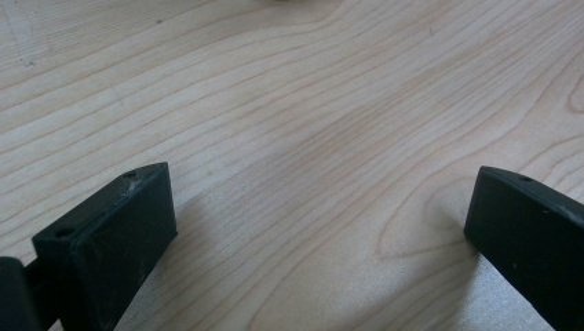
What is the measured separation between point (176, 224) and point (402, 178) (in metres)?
0.077

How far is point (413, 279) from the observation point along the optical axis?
9.0cm

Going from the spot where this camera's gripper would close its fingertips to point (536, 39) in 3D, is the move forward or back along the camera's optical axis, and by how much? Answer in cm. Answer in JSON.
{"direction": "forward", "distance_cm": 1.8}

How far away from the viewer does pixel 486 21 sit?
13.6cm

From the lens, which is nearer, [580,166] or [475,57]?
[580,166]

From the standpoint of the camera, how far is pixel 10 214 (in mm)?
98

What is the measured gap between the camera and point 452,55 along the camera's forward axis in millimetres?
127

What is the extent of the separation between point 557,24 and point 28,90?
0.752 ft

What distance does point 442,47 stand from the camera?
129 millimetres

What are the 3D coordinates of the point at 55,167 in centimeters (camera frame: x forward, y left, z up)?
(10.5, 8.4, -0.1)

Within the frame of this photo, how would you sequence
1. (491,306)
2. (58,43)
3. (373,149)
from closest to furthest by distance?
(491,306)
(373,149)
(58,43)

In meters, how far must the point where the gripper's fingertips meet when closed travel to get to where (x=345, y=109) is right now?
0.031

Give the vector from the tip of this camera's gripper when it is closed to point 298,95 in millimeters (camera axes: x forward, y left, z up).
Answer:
(4, 7, 35)

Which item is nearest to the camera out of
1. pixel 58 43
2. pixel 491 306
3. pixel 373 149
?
pixel 491 306

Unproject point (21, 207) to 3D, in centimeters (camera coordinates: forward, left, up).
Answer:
(9.9, 9.0, -1.4)

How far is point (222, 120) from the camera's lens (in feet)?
0.371

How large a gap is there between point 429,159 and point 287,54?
71 mm

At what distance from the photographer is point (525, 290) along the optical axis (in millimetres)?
68

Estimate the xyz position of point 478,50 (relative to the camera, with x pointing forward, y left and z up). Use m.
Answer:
(0.128, -0.081, 0.050)

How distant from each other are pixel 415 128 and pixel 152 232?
0.094 meters

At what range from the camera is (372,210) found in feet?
0.325

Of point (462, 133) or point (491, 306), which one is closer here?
point (491, 306)

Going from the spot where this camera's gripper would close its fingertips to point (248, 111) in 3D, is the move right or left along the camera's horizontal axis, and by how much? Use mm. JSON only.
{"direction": "left", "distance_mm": 26}

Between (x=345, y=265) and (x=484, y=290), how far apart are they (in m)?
0.042

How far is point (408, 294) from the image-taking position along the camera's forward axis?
88mm

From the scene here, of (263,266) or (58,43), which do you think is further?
(58,43)

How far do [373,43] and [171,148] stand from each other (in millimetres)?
95
